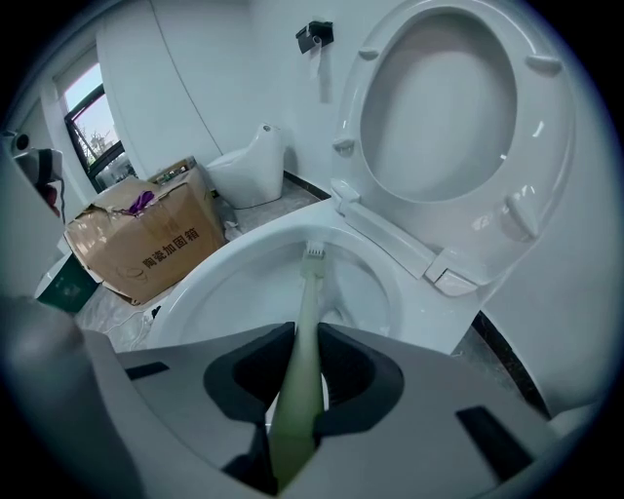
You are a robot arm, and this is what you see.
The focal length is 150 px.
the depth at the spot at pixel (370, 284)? 307 millimeters
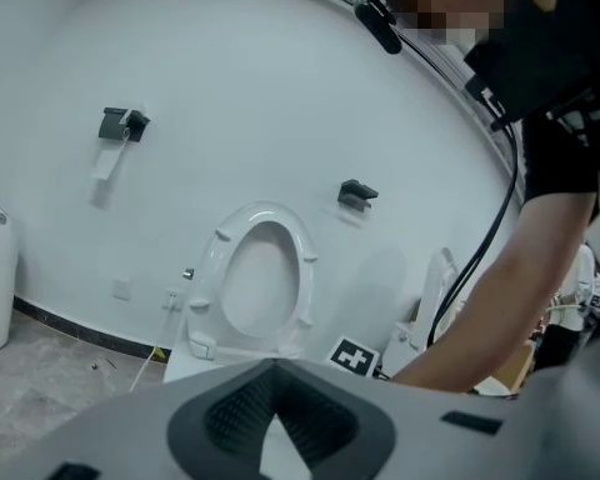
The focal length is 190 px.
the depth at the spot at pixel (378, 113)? 1059 millimeters
